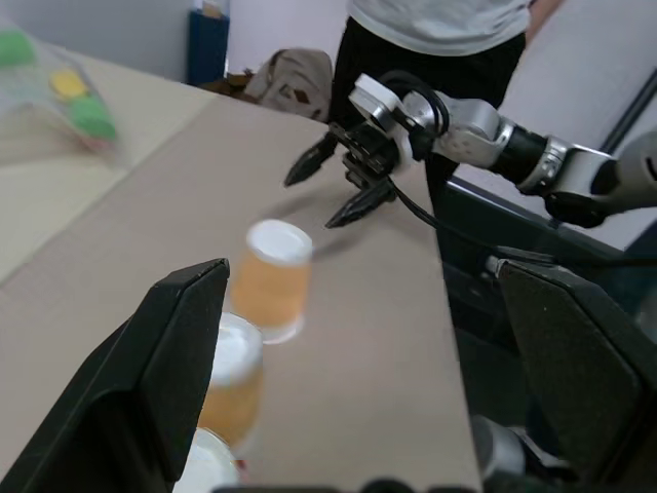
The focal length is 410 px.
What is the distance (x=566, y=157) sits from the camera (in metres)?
0.431

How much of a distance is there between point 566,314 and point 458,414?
0.290 m

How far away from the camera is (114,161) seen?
0.489 metres

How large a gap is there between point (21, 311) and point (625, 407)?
14.44 inches

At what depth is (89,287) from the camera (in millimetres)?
335

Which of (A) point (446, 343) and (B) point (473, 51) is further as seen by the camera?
(B) point (473, 51)

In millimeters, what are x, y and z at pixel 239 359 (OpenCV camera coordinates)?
(-48, 60, 222)

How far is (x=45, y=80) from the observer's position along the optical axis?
0.472 meters

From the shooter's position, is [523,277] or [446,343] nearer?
[523,277]

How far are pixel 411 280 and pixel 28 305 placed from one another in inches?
13.74

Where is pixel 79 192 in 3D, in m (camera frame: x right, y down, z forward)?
(-0.264, -0.061, 0.427)

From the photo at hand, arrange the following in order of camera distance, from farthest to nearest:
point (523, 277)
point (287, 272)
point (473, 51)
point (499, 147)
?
point (473, 51) > point (499, 147) > point (287, 272) > point (523, 277)

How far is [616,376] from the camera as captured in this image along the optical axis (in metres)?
0.063

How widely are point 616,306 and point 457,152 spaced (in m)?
0.405

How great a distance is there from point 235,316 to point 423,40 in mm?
782

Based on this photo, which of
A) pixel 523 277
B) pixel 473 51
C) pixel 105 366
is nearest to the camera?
pixel 105 366

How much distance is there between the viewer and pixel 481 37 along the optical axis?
80.6 cm

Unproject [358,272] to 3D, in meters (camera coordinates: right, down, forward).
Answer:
(0.033, 0.025, 0.434)

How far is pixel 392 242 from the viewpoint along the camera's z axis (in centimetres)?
49.3

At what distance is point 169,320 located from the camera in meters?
0.068

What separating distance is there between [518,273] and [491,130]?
379 millimetres

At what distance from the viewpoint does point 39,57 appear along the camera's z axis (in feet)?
1.610

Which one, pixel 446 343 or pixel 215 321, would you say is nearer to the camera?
pixel 215 321
